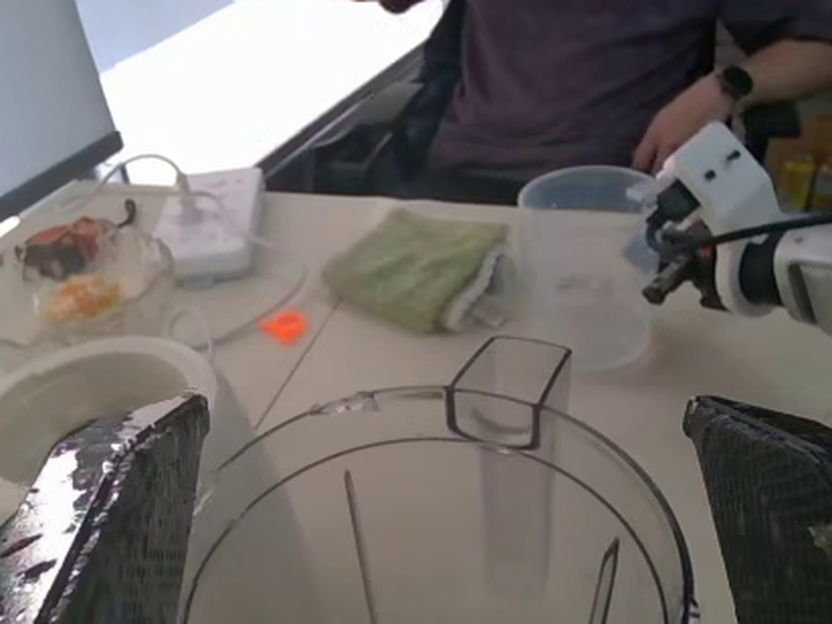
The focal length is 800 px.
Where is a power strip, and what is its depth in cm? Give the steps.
Location: (209, 251)
Opposite edges: (154, 233), (258, 222)
Size in the image = sqrt((258 - 154)^2 + (233 - 222)^2) = 105 px
Real size: about 9.2 cm
Distance = focal length * real size / size in the image = 800 * 9.2 / 105 = 70.1 cm
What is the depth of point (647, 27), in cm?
102.2
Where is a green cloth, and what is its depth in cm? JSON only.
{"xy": [410, 267], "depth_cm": 62.4}
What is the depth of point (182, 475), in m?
0.091
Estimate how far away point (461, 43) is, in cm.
116.3
